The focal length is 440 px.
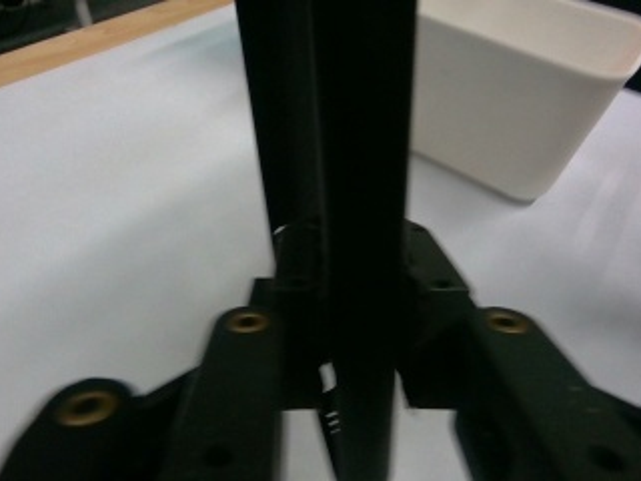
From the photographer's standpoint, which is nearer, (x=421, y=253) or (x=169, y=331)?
(x=421, y=253)

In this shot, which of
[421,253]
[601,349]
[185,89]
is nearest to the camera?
[421,253]

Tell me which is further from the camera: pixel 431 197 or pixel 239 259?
pixel 431 197

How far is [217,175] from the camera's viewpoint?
0.29 m

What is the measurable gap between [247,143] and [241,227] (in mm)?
83

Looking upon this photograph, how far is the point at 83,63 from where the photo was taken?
0.37 meters

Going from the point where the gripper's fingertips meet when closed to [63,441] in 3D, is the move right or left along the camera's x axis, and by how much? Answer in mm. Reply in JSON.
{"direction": "left", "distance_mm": 40}

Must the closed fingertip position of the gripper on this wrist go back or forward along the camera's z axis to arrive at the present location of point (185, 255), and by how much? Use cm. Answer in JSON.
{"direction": "forward", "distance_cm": 12.7}

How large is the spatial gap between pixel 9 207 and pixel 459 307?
0.28 metres

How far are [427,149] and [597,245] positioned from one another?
0.407 ft

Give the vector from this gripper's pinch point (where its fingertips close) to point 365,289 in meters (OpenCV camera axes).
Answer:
(0.000, 0.000, -0.046)

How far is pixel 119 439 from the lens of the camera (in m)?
0.06

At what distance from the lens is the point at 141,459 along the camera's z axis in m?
0.06

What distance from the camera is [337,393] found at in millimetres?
79

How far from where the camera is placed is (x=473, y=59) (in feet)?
0.81

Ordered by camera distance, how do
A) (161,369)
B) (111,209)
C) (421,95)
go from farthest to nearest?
(421,95) → (111,209) → (161,369)

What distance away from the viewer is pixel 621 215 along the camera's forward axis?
0.30 metres

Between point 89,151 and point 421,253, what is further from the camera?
point 89,151

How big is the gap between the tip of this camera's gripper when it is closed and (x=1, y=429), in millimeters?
166

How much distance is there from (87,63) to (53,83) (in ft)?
0.13

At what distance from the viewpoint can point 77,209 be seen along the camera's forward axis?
0.26 meters

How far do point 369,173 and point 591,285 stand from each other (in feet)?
0.82

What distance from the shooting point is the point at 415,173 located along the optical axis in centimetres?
30.6

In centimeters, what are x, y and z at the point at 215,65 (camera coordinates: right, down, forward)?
(-9.4, -15.6, 38.4)

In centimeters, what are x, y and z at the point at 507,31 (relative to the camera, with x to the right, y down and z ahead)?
(13.4, -15.0, 31.3)

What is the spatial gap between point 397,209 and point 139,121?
0.31 meters

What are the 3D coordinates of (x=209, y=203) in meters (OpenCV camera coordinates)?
(-0.069, -0.023, 0.269)
